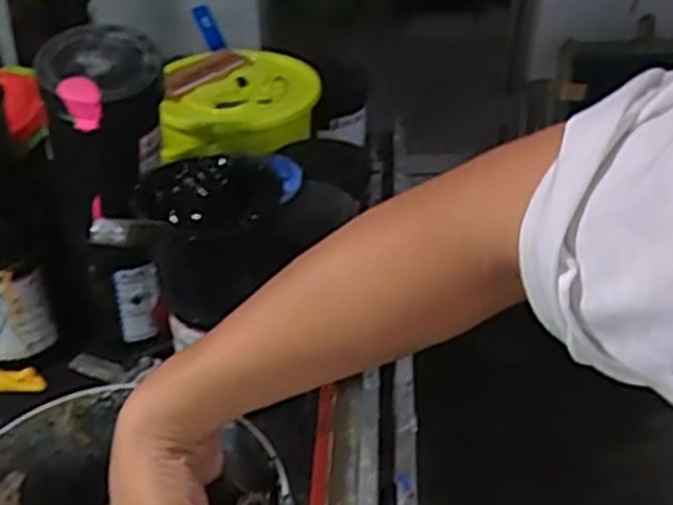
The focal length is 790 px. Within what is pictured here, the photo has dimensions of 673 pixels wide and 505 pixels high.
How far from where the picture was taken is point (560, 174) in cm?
33.4

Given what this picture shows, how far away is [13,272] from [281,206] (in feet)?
0.905

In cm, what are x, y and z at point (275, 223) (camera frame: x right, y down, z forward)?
(-5.9, -2.7, 76.0)

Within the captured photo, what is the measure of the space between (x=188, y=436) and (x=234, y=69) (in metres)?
0.628

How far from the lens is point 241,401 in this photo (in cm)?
45.3

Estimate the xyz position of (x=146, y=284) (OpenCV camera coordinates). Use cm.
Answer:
(-19.7, 3.3, 81.2)

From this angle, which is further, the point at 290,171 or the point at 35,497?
the point at 290,171

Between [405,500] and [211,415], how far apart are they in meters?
0.301

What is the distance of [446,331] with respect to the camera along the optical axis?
418 mm

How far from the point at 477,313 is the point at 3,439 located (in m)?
0.331

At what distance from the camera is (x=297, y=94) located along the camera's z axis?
3.160 ft

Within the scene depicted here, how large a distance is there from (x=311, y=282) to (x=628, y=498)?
1.546 m

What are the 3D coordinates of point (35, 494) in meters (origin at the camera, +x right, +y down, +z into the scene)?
(-0.220, 0.177, 0.564)

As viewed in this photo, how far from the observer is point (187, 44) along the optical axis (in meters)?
2.474

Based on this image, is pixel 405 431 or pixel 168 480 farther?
pixel 405 431

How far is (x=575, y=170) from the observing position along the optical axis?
33.2 cm

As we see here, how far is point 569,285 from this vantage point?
33.1 centimetres

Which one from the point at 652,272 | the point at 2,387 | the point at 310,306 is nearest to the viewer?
the point at 652,272

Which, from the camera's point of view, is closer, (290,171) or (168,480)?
(168,480)

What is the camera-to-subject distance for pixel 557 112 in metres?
2.495

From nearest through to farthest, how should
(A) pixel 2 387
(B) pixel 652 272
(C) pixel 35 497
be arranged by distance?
(B) pixel 652 272 < (C) pixel 35 497 < (A) pixel 2 387

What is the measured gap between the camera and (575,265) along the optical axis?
328mm

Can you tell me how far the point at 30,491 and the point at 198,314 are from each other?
0.215 meters
